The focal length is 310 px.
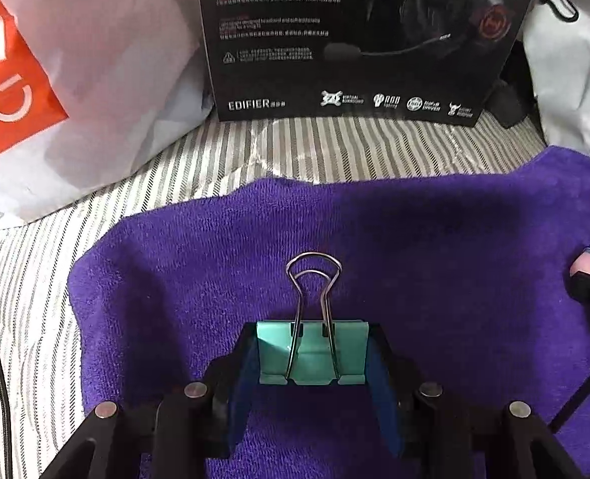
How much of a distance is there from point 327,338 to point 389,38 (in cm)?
17.6

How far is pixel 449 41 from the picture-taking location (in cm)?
15.2

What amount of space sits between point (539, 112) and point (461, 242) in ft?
0.64

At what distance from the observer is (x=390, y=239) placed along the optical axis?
0.14m

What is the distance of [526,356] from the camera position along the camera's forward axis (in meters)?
0.12

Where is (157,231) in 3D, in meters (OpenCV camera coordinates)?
(-0.059, -0.004, 0.122)

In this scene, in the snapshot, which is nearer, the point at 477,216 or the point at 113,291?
the point at 113,291

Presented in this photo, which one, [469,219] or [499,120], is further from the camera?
[499,120]

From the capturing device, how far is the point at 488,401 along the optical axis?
0.11m

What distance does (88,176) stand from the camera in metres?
0.16

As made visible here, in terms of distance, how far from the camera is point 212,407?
69mm

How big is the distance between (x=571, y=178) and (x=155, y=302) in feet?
0.85

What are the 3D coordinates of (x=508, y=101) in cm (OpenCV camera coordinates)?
(20.1, -13.6, 22.1)

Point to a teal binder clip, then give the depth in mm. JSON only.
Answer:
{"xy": [312, 351], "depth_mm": 108}

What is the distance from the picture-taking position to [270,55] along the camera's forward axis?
16.7 cm

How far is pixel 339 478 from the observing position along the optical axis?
0.10 metres

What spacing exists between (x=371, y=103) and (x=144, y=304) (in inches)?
7.59

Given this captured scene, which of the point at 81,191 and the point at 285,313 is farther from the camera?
the point at 81,191

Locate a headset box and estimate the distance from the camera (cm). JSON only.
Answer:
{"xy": [367, 6], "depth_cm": 13.7}
